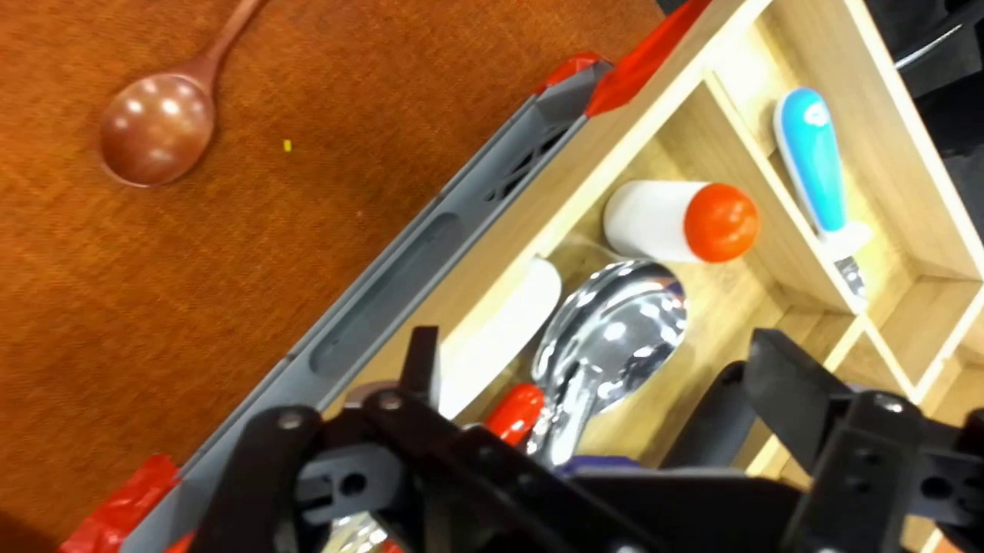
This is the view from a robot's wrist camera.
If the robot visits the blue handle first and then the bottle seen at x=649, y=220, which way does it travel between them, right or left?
Left

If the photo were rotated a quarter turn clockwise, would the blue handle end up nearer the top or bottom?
Bottom

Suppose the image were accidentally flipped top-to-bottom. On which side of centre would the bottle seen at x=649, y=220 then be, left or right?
Right

